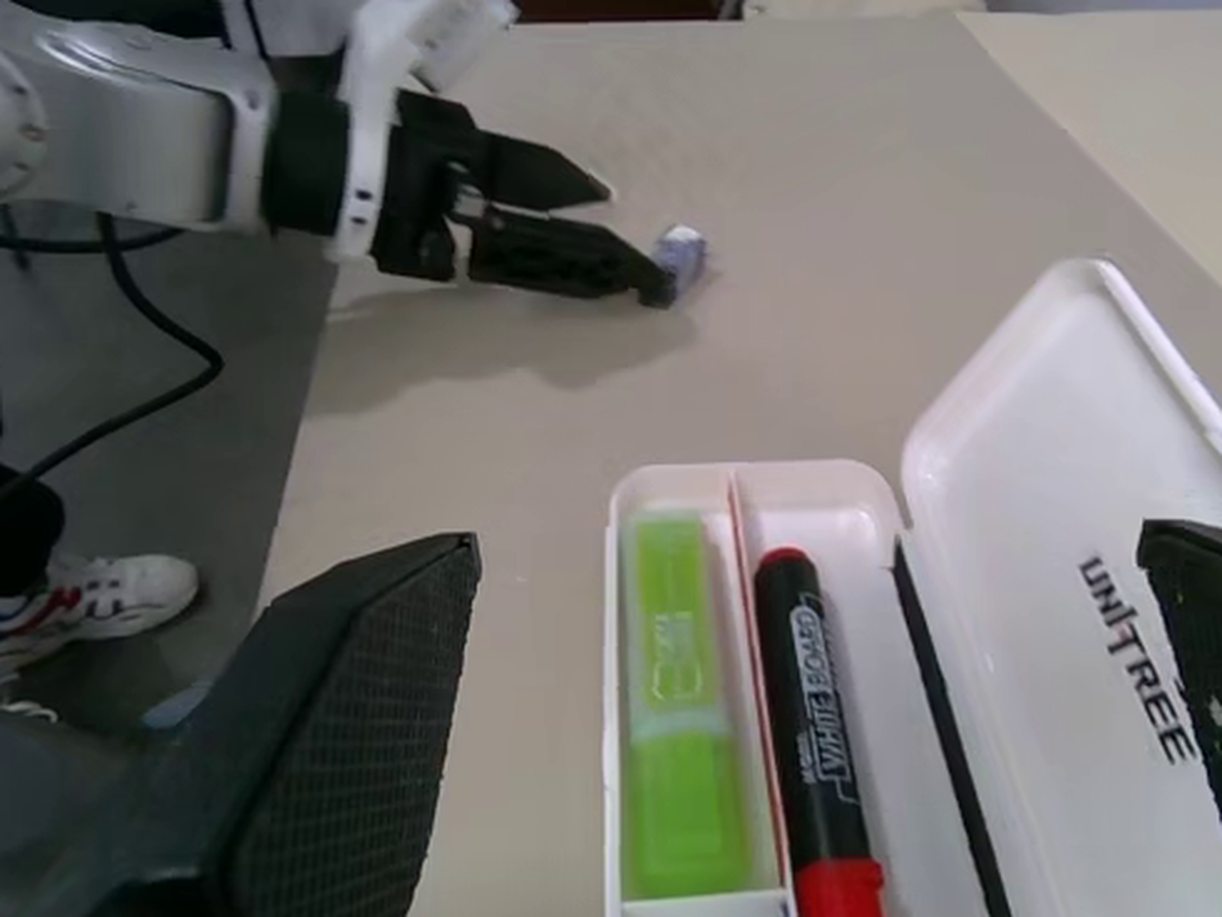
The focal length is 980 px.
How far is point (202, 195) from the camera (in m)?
0.322
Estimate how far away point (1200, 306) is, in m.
0.420
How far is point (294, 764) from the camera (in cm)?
6.1
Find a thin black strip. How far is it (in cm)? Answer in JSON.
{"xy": [932, 674], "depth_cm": 26.8}
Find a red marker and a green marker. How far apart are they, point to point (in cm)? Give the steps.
Red marker: at (838, 878), depth ~ 21.7 cm
Green marker: at (684, 784), depth ~ 23.4 cm
Difference across the image ~ 3.9 cm
Depth difference = 23.4 - 21.7 = 1.7 cm
Total distance = sqrt(difference across the image**2 + depth difference**2) = sqrt(3.9**2 + 1.7**2) = 4.3 cm
